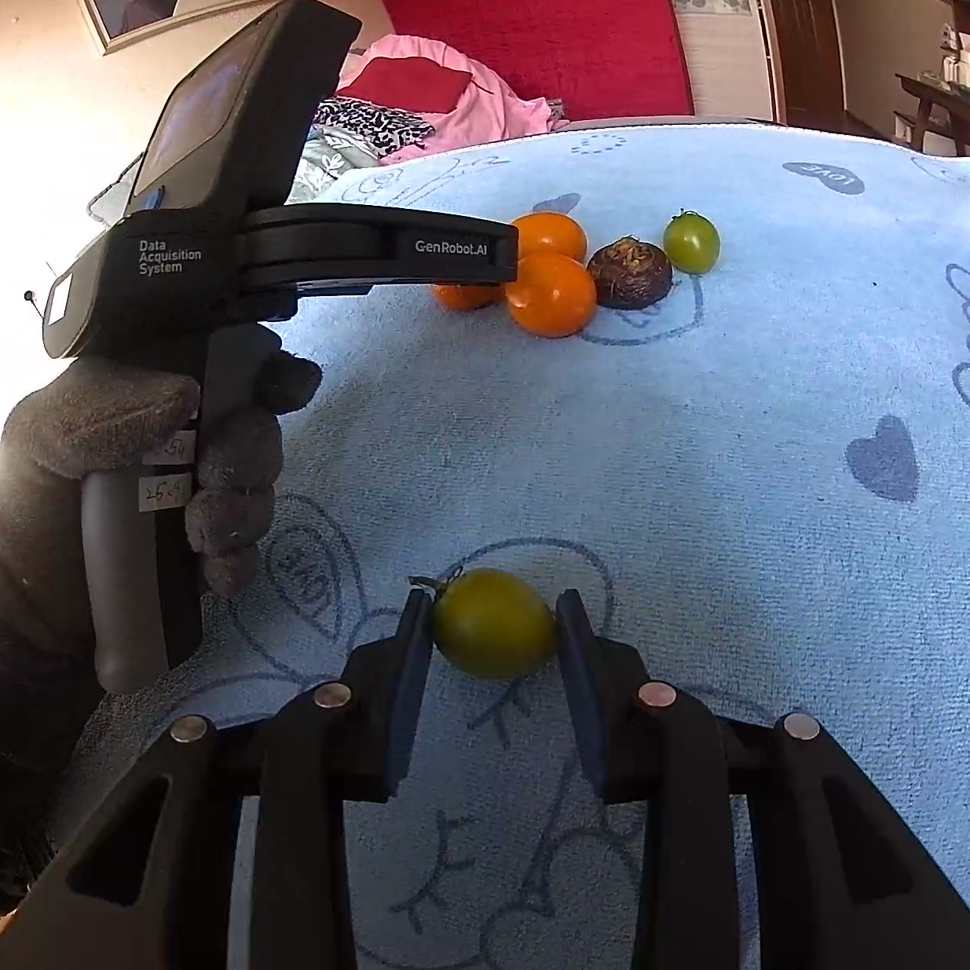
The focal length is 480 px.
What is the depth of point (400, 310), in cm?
25.0
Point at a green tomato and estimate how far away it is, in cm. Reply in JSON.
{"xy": [689, 240], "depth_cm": 19.2}
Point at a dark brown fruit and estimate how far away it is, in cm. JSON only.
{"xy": [633, 272], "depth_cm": 18.8}
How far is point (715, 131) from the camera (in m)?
0.338
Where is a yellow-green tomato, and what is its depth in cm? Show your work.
Position in the image: (493, 627)
Endpoints: (494, 569), (494, 679)
Size in the image = 679 − 569 = 110 px
True size ≈ 2.7 cm
Distance from the camera = focal length × true size / size in the image = 480 × 2.7 / 110 = 11.8 cm
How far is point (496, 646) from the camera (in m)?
0.109
